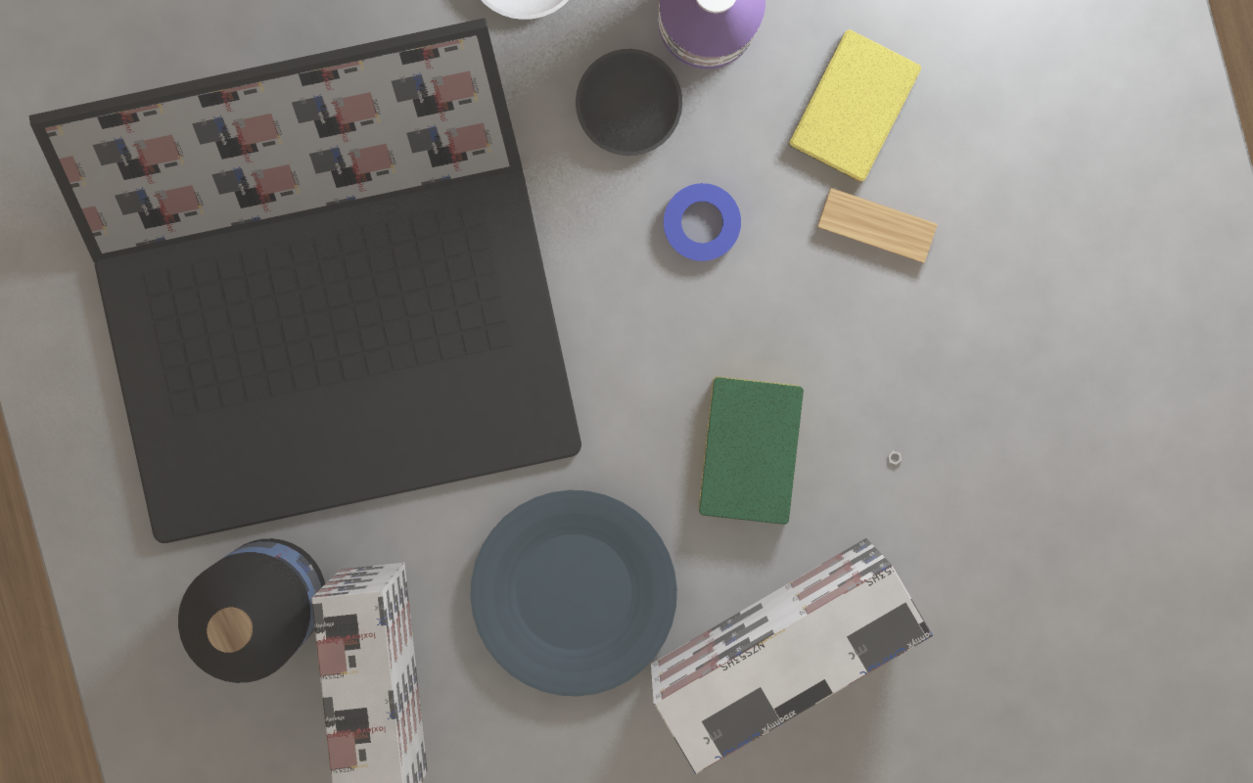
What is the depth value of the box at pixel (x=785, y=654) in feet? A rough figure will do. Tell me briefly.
Somewhere near 9 ft.
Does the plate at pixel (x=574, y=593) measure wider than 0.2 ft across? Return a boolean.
true
